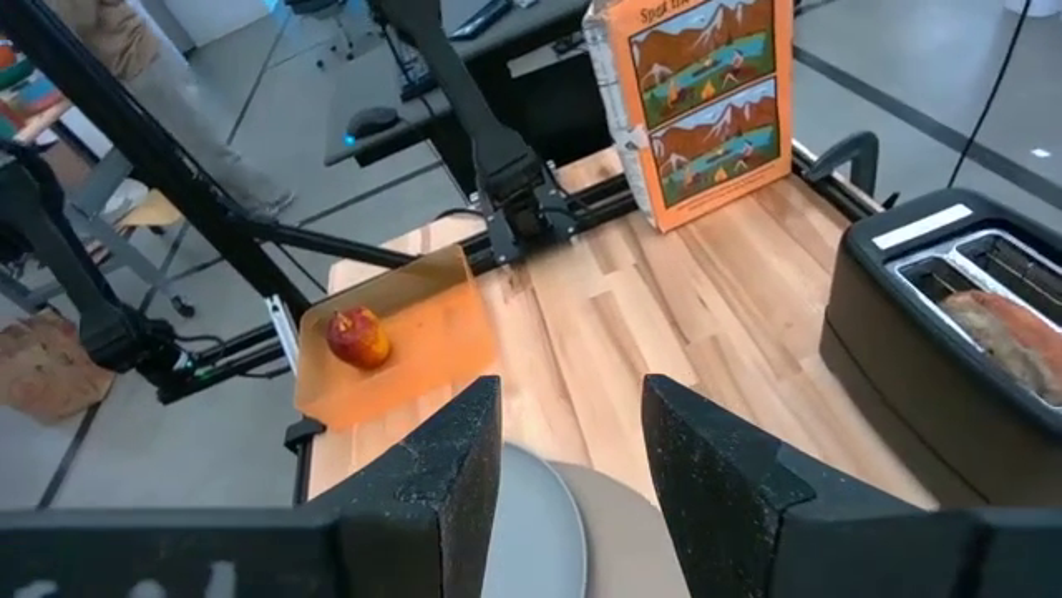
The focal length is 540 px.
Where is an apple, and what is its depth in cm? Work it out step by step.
Position in the image: (359, 343)
Endpoints: (333, 351), (380, 327)
Span in the image = sqrt((380 - 333)^2 + (351 - 327)^2) = 53 px
Physical span ≈ 6.7 cm
Depth = focal length * physical span / span in the image = 540 * 6.7 / 53 = 68.3 cm
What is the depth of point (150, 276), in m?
2.64
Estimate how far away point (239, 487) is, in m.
1.79
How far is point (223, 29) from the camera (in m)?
5.29
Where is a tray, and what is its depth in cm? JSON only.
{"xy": [425, 301], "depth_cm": 80.0}
